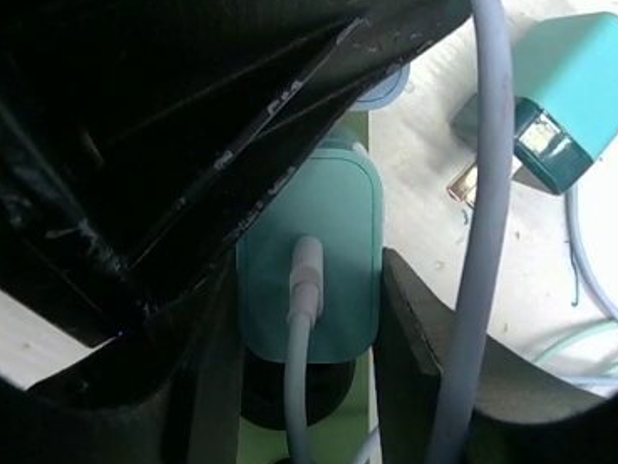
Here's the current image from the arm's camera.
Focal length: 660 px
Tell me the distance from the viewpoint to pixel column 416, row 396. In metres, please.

0.094 metres.

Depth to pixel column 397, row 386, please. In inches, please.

4.5 inches.

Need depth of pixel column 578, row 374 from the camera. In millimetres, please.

231 millimetres.

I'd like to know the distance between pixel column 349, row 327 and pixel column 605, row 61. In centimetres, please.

9.7 centimetres.

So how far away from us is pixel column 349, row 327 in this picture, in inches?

5.3 inches.

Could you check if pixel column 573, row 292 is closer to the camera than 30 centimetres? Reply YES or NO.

YES.

